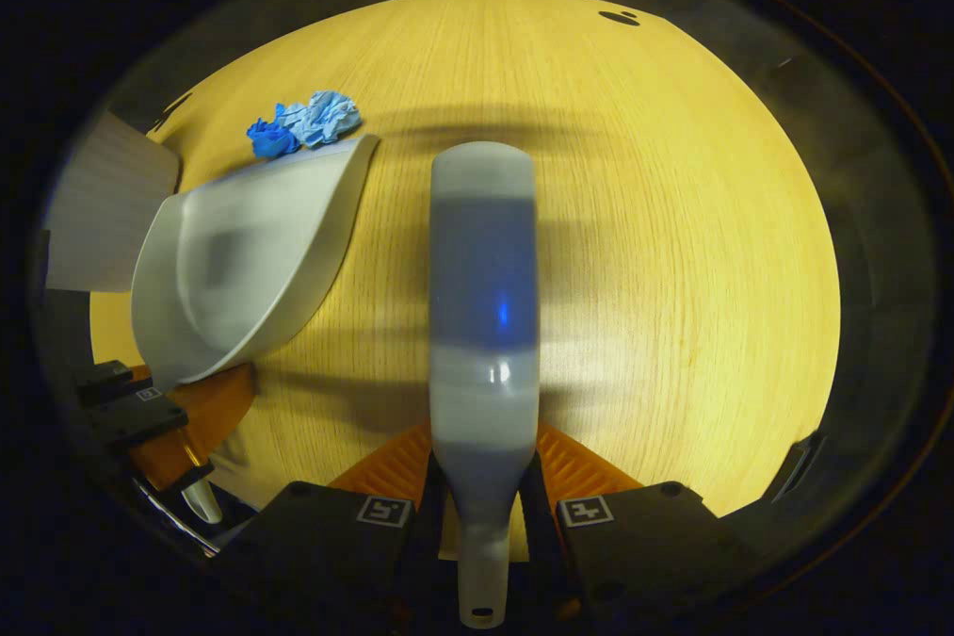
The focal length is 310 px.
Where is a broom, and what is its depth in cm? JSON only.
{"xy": [484, 297], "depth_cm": 9.3}
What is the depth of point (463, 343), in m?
0.095
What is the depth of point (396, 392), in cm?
14.9
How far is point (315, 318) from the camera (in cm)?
15.2
